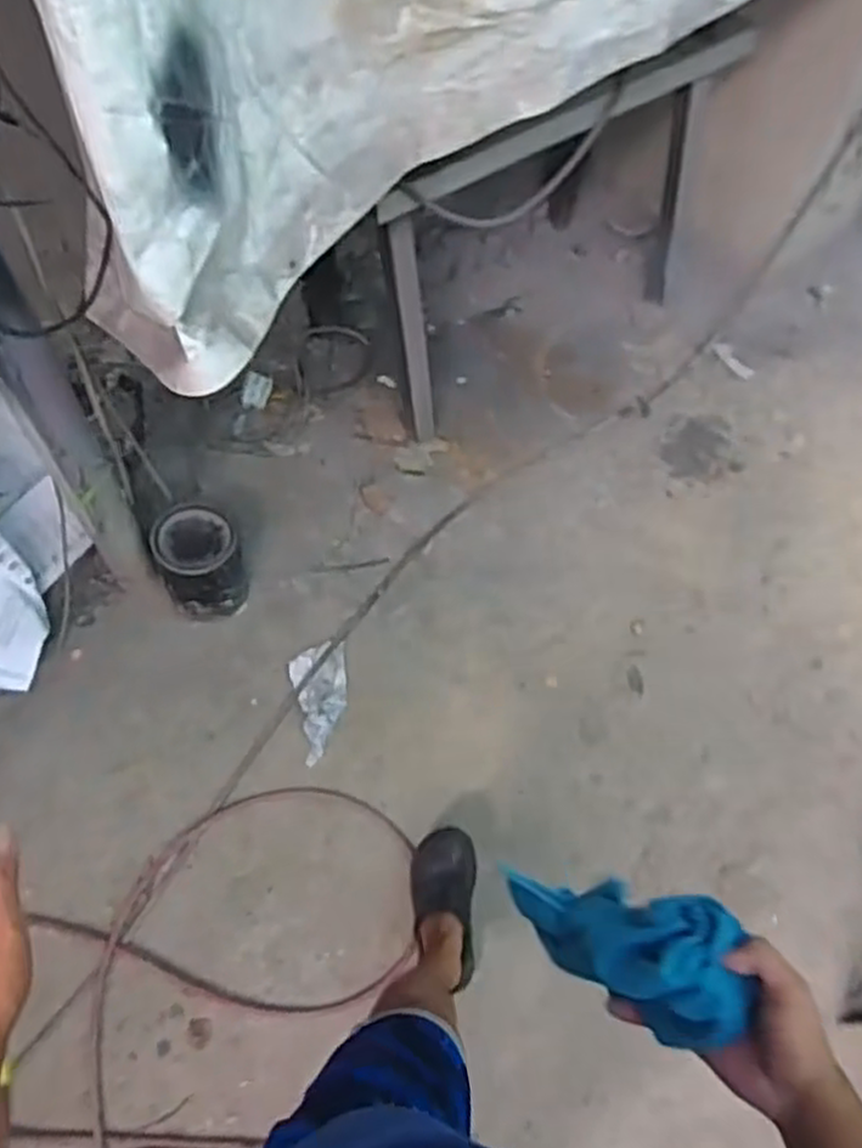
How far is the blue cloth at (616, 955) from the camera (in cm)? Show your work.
Edges: (509, 892), (748, 936)
Real size ≈ 19.2 cm
Apparent size = √((748 − 509)² + (936 − 892)²) = 243 px
Focal length ≈ 830 px
Depth = focal length × real size / apparent size = 830 × 19.2 / 243 = 65.6 cm
